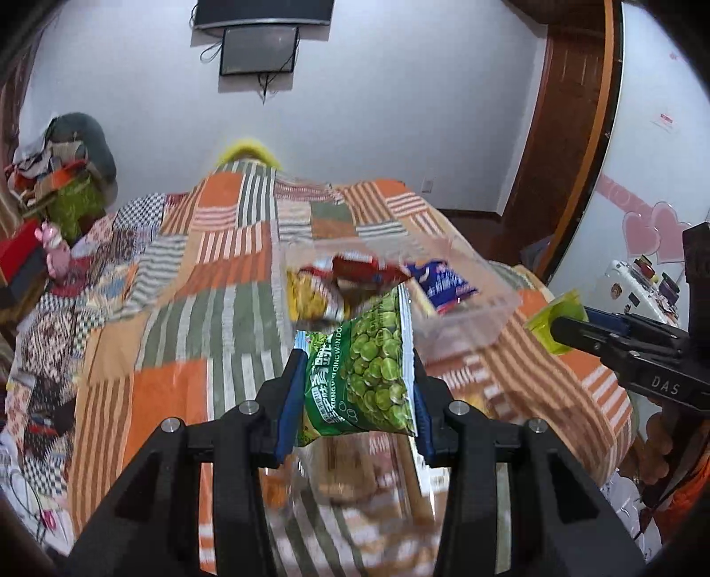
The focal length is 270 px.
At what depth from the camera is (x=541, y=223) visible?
5.824ft

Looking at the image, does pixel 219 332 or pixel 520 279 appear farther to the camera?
pixel 520 279

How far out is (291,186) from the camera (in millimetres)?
836

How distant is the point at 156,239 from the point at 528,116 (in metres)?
2.58

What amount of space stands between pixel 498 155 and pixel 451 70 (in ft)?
2.81

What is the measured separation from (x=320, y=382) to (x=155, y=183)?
5.769 ft

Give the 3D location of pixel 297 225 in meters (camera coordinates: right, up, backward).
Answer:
(-0.139, 0.145, -0.617)

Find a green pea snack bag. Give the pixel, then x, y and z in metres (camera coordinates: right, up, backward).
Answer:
(364,369), at (0.003, -0.030, -0.097)

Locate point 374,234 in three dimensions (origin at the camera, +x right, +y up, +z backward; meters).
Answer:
(0.044, 0.131, -0.665)

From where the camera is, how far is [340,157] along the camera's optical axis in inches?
61.81

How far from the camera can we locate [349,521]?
0.511 feet

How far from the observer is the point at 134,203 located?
75.2cm

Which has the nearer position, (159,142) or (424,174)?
(159,142)

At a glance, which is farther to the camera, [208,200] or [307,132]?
[307,132]

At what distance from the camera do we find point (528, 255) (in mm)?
1630

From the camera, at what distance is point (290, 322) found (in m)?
0.24

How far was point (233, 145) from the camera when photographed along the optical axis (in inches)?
50.90

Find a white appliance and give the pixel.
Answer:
(639,289)

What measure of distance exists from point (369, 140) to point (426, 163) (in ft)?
1.56
